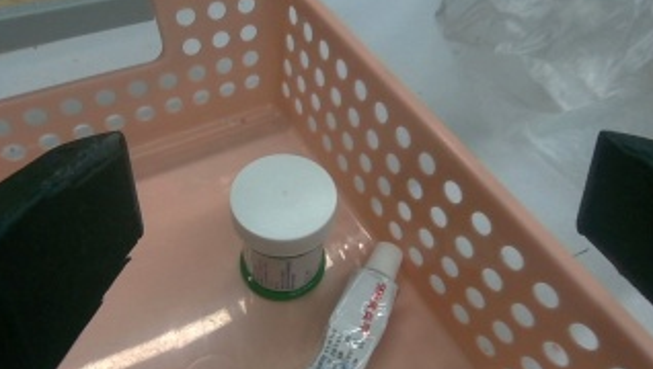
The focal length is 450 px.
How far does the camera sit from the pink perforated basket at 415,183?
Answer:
17.7 centimeters
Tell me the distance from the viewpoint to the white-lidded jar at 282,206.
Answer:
16.5 centimeters
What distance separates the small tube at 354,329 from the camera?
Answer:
17.7 centimeters
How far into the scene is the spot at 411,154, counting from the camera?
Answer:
17.3 centimeters
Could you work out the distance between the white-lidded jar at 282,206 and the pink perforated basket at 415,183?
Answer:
5.4 centimeters
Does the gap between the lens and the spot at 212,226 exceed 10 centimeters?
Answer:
yep
